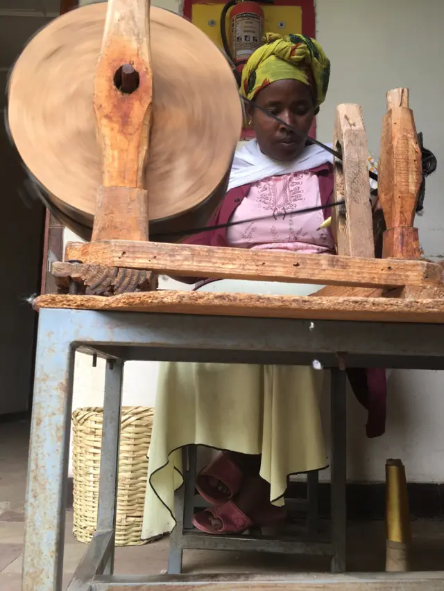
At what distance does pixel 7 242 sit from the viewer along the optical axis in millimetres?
4594

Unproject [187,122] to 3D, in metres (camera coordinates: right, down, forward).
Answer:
(-0.05, -0.27, 0.77)

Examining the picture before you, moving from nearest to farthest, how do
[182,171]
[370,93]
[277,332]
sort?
[277,332] → [182,171] → [370,93]

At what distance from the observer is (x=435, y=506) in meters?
1.74

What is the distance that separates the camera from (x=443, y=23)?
200 cm

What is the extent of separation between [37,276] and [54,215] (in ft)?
14.6

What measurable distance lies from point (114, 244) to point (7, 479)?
1.95 metres

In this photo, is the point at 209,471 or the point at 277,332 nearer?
the point at 277,332

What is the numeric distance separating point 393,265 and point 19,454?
8.56 ft

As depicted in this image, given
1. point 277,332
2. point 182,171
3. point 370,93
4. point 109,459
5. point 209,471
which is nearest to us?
point 277,332

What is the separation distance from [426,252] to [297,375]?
0.98 m

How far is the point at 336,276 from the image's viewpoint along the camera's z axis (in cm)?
65

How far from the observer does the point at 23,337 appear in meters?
4.62

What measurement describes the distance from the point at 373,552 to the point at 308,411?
526 mm

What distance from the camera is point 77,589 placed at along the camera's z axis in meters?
0.69

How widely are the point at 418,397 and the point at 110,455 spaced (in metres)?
1.22

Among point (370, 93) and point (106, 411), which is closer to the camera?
point (106, 411)

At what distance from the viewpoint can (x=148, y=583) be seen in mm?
671

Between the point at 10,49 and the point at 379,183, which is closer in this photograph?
the point at 379,183

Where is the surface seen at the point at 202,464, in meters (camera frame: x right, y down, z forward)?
(-0.07, 0.57, 1.69)

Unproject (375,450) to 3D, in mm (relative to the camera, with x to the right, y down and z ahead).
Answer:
(544, 550, 1779)

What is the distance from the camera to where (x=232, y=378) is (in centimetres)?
121

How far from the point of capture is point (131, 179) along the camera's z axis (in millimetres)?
661
